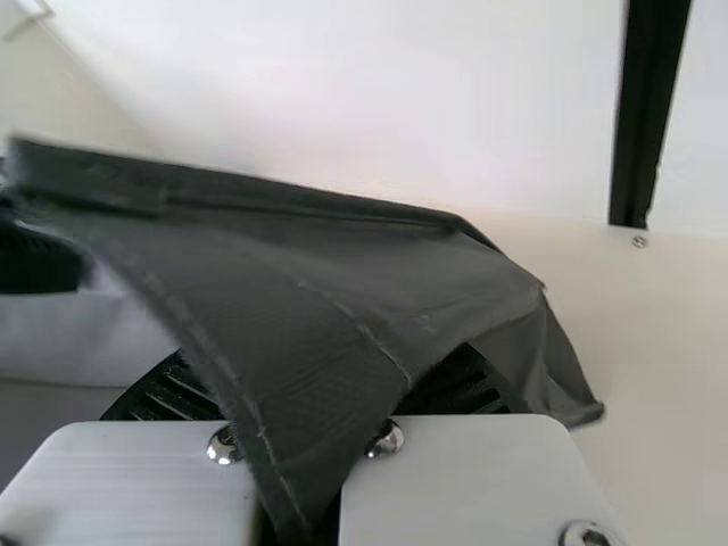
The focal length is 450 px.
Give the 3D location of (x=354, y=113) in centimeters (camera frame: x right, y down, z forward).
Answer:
(-1.3, -20.0, 56.1)

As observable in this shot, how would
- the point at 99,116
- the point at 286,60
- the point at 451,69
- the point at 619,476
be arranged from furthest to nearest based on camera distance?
the point at 99,116
the point at 286,60
the point at 451,69
the point at 619,476

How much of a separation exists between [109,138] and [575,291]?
27.56 inches

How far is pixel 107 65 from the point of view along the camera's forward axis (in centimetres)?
68.3

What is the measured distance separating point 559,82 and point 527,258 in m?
0.204

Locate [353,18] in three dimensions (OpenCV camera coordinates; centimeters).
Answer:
(-1.2, -25.7, 45.0)

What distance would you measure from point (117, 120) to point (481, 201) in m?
0.573

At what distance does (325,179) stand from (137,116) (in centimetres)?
34.2

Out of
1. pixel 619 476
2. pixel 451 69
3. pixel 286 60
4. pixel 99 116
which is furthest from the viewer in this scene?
pixel 99 116

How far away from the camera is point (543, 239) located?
1.777ft

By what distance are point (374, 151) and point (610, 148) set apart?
0.947ft

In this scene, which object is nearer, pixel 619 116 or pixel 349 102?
pixel 619 116

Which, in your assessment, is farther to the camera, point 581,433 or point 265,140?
point 265,140

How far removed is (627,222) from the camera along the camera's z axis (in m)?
0.498

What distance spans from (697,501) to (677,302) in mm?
184

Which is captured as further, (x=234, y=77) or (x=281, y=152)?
(x=281, y=152)

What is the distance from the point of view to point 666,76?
355mm

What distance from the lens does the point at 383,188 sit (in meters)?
0.666

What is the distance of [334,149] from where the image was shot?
2.106 ft

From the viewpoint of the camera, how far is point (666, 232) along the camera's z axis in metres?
0.485

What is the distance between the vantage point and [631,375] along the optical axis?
41.9 centimetres

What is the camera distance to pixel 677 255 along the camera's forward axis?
471mm

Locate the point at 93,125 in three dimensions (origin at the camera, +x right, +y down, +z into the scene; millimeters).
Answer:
(-409, -221, 667)
